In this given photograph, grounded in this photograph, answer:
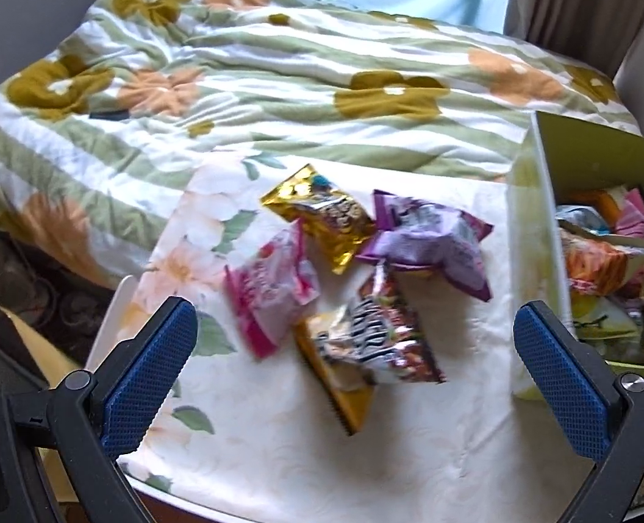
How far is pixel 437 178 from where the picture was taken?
19.01 inches

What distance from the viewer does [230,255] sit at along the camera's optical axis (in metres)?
0.41

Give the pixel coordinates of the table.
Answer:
(418, 461)

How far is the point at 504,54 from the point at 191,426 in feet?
4.08

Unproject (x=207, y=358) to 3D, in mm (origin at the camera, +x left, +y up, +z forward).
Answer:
(113, -98, 351)

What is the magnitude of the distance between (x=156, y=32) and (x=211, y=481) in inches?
45.43

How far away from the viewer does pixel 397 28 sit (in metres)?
0.98

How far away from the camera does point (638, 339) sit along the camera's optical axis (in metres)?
0.26

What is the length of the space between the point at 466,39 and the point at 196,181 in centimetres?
102.3

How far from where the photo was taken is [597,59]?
1025mm

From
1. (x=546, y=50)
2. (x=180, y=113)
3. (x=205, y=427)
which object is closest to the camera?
(x=205, y=427)

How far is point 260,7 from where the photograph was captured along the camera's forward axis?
103.0cm

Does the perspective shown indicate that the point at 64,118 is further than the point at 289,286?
Yes

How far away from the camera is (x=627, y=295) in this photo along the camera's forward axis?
0.28m

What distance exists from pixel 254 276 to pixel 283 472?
0.620 ft

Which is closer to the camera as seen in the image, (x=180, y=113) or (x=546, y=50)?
(x=180, y=113)

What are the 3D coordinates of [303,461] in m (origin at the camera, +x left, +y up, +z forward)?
(0.020, -0.180, 0.301)

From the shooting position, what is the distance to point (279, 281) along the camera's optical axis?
13.84 inches
